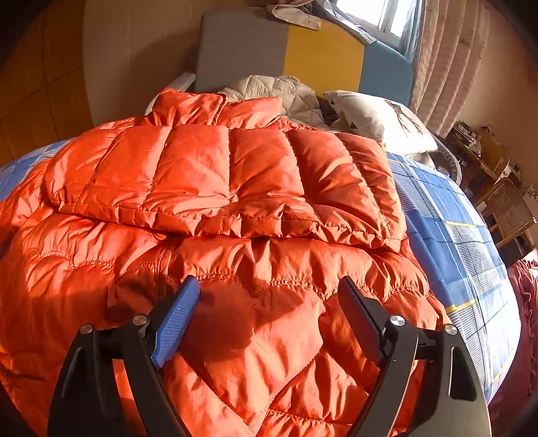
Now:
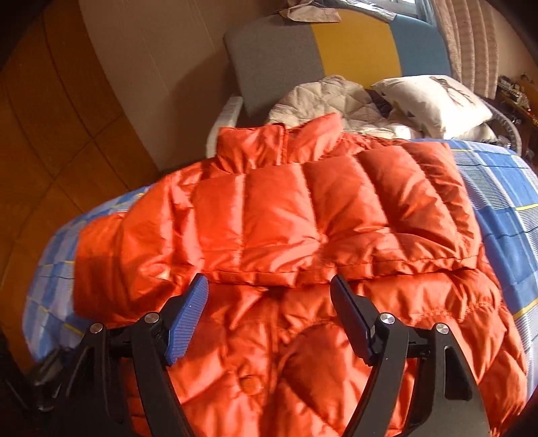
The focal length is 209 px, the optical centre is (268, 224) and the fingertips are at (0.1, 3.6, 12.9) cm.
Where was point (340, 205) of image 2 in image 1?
[258, 169]
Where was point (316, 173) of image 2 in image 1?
[242, 138]
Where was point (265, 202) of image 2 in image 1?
[184, 153]
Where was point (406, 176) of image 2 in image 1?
[332, 157]
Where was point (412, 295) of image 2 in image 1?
[328, 263]
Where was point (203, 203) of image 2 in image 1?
[124, 145]
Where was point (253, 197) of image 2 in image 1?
[173, 147]
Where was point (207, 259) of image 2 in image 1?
[112, 195]
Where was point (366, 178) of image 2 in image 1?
[291, 151]
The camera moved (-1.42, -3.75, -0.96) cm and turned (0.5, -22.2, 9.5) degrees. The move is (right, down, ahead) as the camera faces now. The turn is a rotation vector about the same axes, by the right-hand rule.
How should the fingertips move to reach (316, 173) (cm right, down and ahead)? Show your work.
In image 1: (242, 138)
Lens distortion: too large to triangulate
Depth ≈ 22.0 cm
Right of the camera ≈ 5.3 cm
Down from the camera ≈ -5.7 cm
From the fingertips = (right, down, depth) - fingertips = (5.3, -5.7, 22.0) - (0.1, 3.6, 12.9) = (5.2, -9.3, 9.1) cm
Between the fingers? no
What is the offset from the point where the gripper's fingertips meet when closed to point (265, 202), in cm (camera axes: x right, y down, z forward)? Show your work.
In image 1: (184, 153)
Lens distortion: too large to triangulate
Depth ≈ 21.0 cm
Right of the camera = (x - centre x) · depth / focal length = (265 - 268) · 21.0 / 209 = -0.3 cm
Down from the camera = (y - centre y) · depth / focal length = (202 - 224) · 21.0 / 209 = -2.2 cm
From the fingertips = (right, down, depth) - fingertips = (-0.3, -2.2, 21.0) - (0.1, 3.6, 12.9) = (-0.4, -5.8, 8.1) cm
Between the fingers? no
